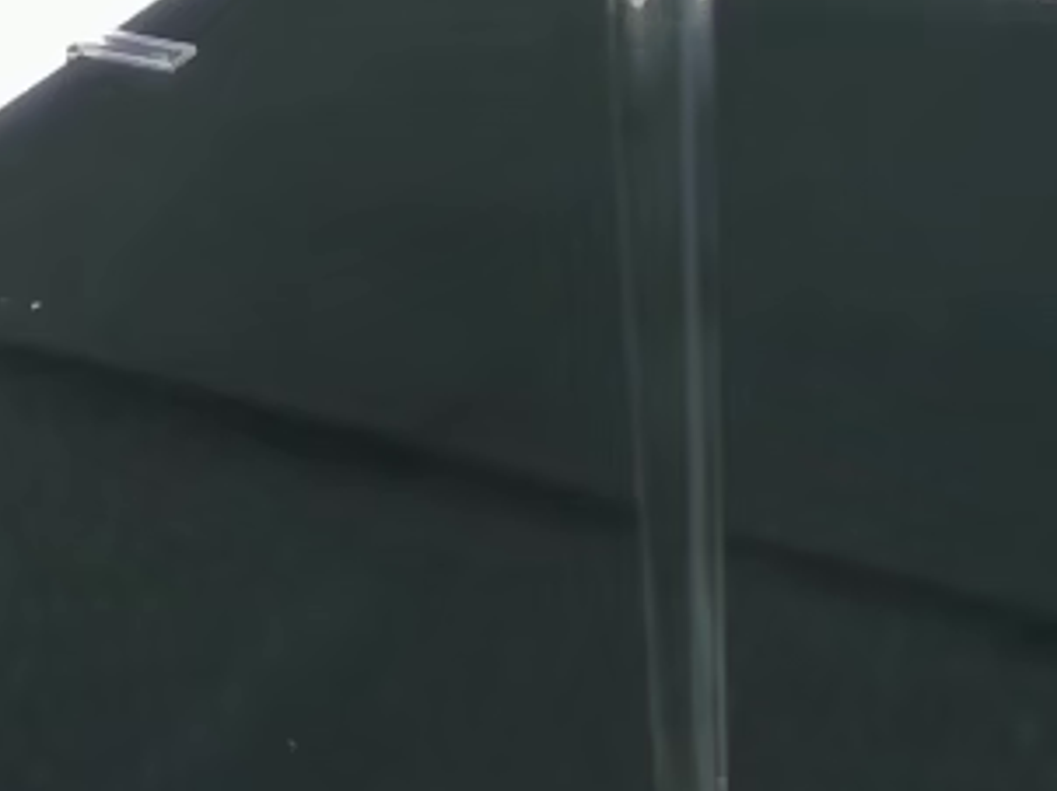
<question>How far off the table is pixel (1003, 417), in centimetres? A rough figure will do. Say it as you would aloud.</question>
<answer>zero centimetres</answer>
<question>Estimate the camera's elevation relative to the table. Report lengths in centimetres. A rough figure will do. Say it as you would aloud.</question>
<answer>thirty-two centimetres</answer>
